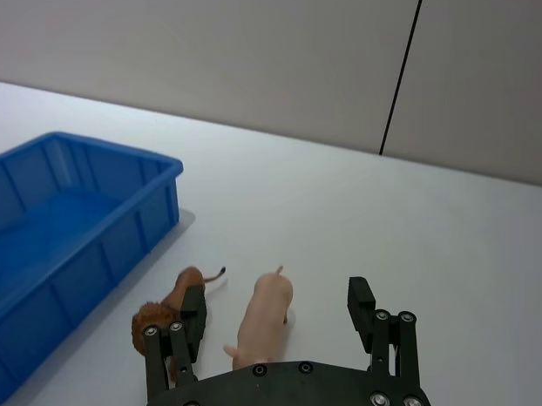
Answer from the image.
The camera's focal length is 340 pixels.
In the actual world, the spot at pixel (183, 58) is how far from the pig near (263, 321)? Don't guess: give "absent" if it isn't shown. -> 47.5 cm.
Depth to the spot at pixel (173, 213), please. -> 36.5 cm.
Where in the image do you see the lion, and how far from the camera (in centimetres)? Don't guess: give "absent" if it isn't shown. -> (167, 311), 20.9 cm
